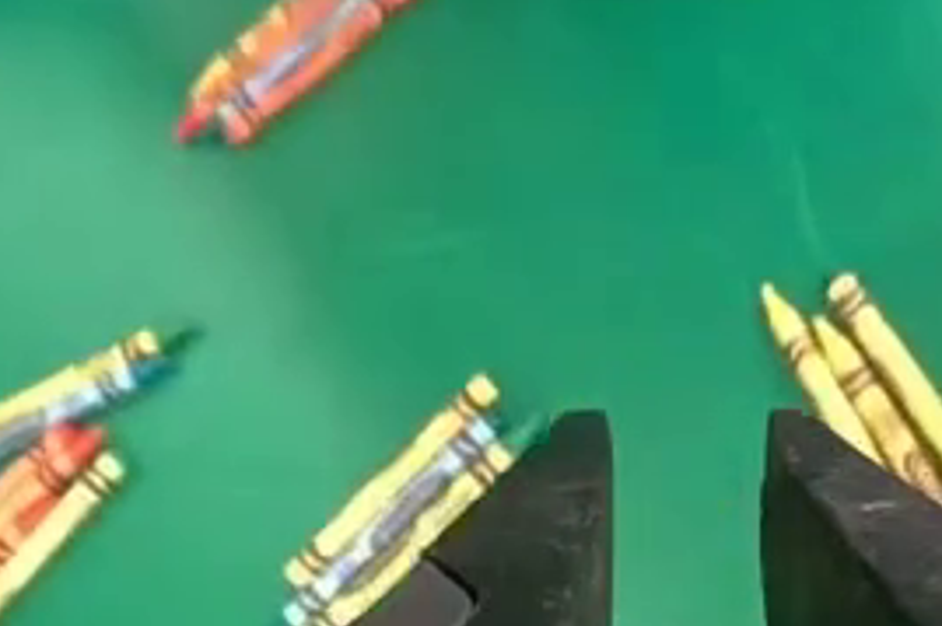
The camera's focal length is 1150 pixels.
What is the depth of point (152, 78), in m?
0.426
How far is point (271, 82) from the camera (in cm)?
40.1
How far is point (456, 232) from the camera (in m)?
0.359
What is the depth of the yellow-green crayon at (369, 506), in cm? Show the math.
Actual span ≈ 7.9 cm
Edge pixels: (294, 582), (492, 384)
Span in pixels = √((492 − 294)² + (582 − 384)²) = 280 px
Depth = focal length × actual span ÷ span in pixels = 1150 × 7.9 ÷ 280 = 32.4 cm
